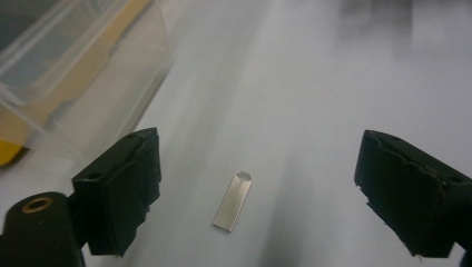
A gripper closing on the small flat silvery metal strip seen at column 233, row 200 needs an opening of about 1.3 centimetres.
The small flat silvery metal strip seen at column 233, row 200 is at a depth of 15.5 centimetres.
